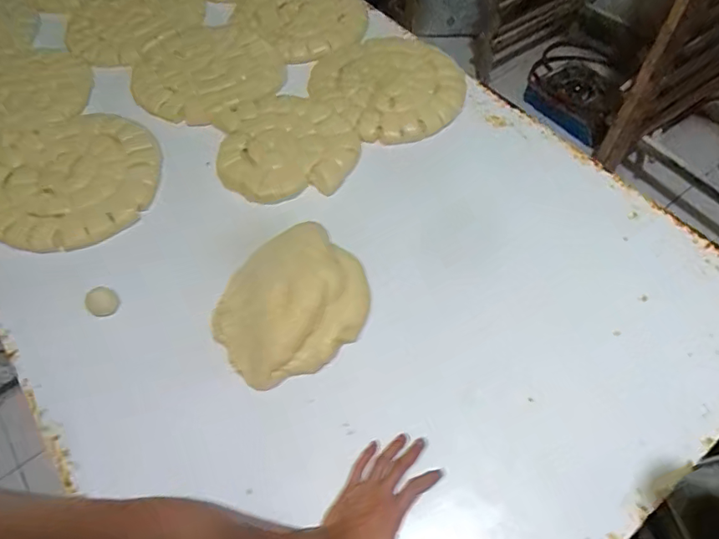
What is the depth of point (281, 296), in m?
0.74
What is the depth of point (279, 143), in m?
0.93
